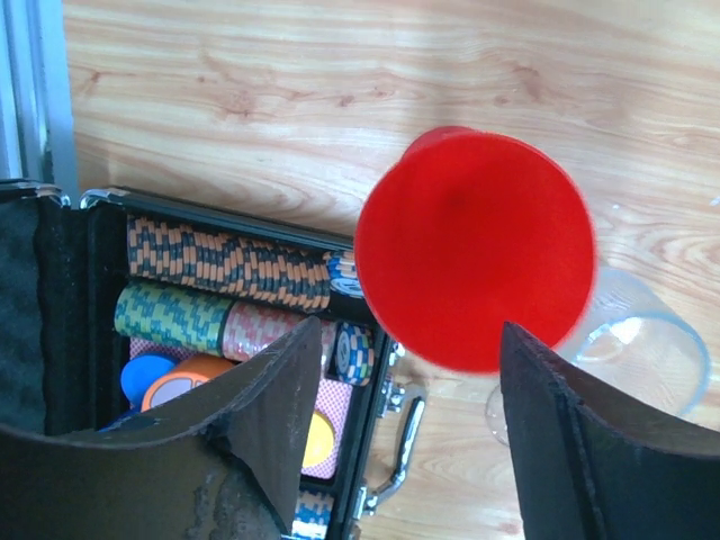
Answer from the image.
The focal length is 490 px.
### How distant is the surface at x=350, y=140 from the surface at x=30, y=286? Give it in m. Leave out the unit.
0.219

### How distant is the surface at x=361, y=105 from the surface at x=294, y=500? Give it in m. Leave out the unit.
0.245

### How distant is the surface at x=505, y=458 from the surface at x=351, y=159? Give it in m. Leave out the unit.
0.259

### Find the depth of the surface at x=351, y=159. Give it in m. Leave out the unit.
0.318

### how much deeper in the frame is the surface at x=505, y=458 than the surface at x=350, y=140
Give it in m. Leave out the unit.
0.059

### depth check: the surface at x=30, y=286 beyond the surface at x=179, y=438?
yes

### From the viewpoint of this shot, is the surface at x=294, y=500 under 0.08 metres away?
no

